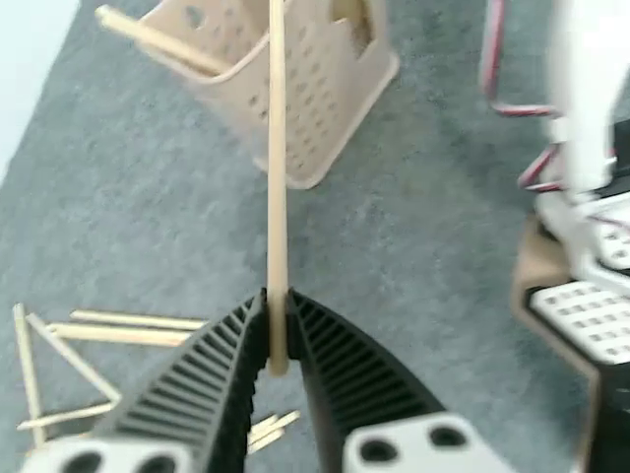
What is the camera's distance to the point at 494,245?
0.317 meters

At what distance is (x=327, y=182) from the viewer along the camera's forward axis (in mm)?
370

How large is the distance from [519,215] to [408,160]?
9.3cm

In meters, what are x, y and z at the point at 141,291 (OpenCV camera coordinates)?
(-0.153, 0.046, 0.395)

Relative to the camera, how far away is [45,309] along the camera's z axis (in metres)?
0.421

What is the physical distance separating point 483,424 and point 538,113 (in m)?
0.226

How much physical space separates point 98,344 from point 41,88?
0.939 ft

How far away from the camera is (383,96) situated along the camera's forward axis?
0.379 m

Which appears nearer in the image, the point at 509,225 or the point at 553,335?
the point at 553,335

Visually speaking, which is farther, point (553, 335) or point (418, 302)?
point (418, 302)

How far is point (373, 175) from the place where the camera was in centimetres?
36.0

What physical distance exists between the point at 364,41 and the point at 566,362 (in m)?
0.252

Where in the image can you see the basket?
[291,80]

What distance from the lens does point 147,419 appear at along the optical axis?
0.271ft

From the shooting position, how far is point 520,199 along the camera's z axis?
0.321 meters

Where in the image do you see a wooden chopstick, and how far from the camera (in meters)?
(277, 177), 0.149 meters

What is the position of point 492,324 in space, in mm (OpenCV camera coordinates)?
(121, 58, 303)

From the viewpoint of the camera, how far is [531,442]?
0.277m

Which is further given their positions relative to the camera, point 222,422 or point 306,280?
point 306,280
